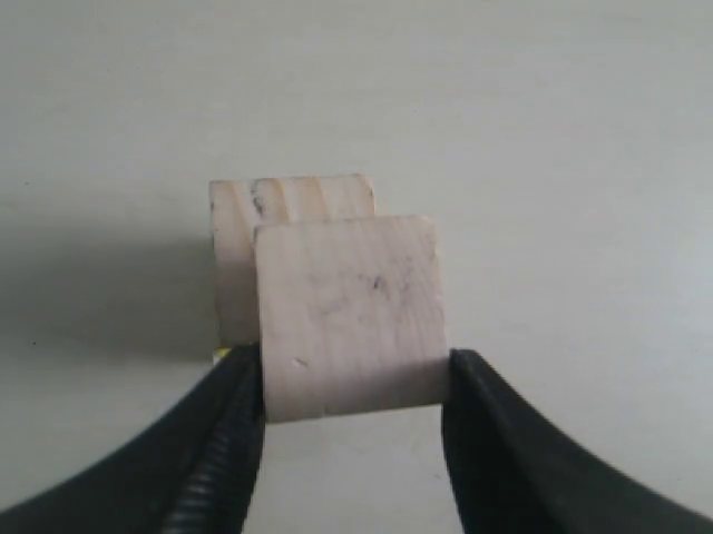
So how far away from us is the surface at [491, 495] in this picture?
Approximately 6.7 cm.

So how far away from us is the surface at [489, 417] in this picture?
Approximately 8.7 cm.

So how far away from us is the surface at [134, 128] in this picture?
Approximately 35.6 cm.

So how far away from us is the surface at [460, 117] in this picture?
Approximately 38.8 cm.

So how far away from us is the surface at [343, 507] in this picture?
Approximately 6.3 cm.

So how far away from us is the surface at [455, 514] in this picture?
Approximately 6.2 cm.

